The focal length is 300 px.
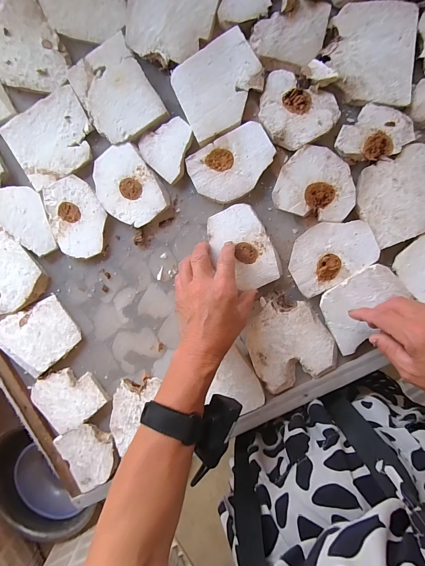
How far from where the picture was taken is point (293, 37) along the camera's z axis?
35.1 centimetres

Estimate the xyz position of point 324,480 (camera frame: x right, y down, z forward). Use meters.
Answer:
(0.115, 0.202, 0.306)

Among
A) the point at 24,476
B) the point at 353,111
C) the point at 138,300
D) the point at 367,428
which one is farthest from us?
the point at 24,476

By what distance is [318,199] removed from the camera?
1.181ft

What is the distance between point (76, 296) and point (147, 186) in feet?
0.65

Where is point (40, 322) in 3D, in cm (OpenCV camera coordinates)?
(-24.6, 5.7, 42.9)

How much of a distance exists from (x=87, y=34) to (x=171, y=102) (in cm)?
13.3

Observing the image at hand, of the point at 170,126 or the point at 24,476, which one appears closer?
the point at 170,126

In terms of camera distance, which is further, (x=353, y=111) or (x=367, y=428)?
(x=353, y=111)

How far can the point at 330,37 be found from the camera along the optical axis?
35.4 centimetres

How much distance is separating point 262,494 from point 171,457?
0.451 ft

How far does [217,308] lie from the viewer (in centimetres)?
32.6

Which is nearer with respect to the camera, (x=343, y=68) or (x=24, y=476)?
(x=343, y=68)

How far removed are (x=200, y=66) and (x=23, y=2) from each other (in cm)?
24.1

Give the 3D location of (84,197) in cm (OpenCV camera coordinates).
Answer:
(-17.4, -11.6, 40.7)

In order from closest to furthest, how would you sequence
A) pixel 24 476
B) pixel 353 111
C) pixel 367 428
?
pixel 367 428 < pixel 353 111 < pixel 24 476

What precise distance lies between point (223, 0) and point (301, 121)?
0.17 metres

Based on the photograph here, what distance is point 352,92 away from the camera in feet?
1.16

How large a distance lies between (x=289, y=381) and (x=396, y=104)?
0.36 m

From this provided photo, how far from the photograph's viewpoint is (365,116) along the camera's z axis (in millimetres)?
353

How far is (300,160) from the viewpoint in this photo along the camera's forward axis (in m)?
0.36

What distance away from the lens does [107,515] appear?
0.834 feet

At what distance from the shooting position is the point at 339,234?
0.36 meters
